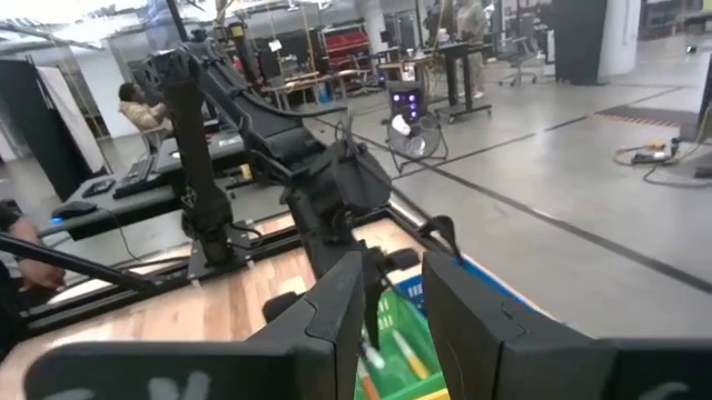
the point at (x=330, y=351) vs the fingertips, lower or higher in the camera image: lower
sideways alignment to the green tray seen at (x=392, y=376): right by 3.0cm
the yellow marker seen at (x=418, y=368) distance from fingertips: 36.0cm
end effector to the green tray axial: 22.7cm
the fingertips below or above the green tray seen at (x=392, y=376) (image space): above
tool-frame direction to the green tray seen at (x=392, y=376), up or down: down
